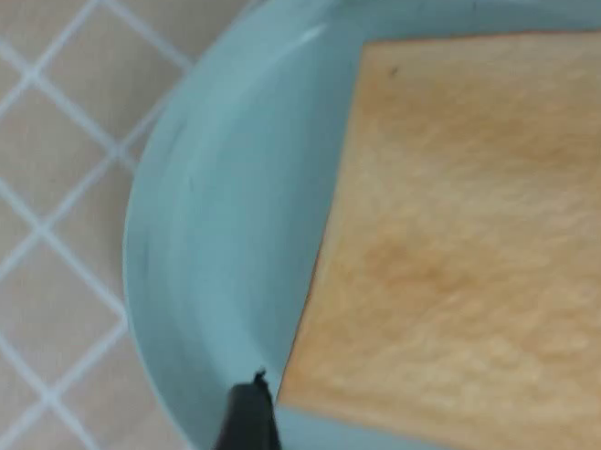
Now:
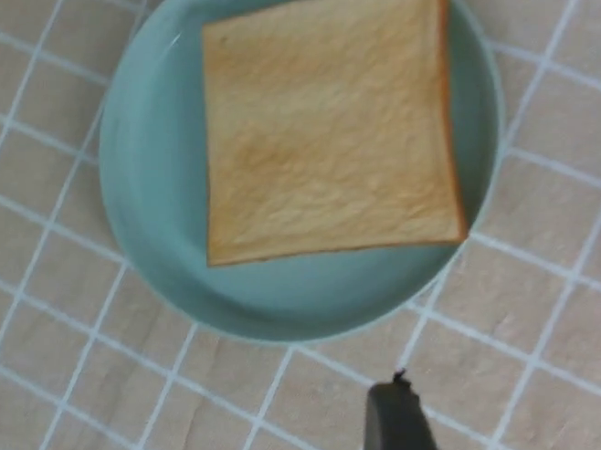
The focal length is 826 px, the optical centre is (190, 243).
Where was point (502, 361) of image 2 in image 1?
out of view
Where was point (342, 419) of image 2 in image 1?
out of view
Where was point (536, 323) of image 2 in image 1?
out of view
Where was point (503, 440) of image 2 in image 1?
out of view
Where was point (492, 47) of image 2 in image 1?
out of view
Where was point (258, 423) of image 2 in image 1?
out of view
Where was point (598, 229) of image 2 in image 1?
out of view
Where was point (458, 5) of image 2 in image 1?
out of view
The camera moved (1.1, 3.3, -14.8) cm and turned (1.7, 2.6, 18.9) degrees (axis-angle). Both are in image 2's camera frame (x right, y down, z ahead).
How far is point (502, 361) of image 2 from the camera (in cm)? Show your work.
Match in image 1: out of view, so can't triangulate
Estimated depth: about 36.3 cm
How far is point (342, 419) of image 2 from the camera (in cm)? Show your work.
Match in image 1: out of view, so can't triangulate
Estimated depth: about 38.2 cm
